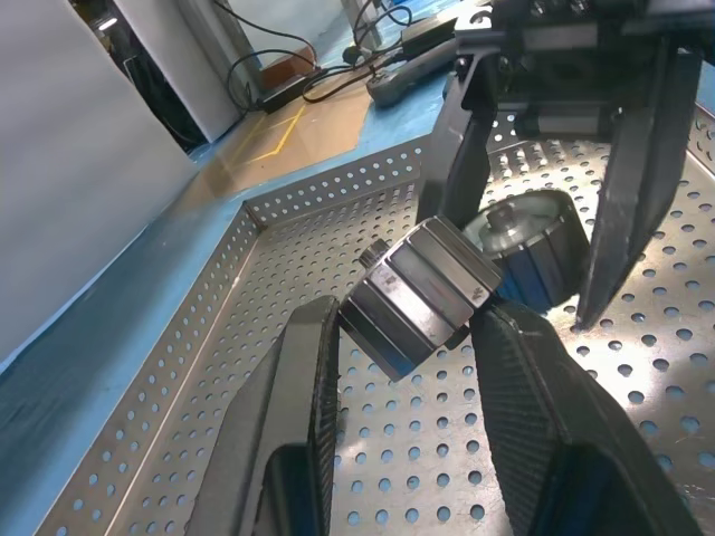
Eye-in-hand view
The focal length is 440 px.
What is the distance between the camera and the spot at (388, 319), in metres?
roughly 0.091 m
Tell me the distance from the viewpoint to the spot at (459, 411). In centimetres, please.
roughly 21.8 cm
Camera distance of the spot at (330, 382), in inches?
roughly 3.0 in
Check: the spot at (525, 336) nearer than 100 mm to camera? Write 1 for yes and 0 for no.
1
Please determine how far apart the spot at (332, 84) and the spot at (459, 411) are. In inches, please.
roughly 30.7 in
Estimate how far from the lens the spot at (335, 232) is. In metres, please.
roughly 0.412 m
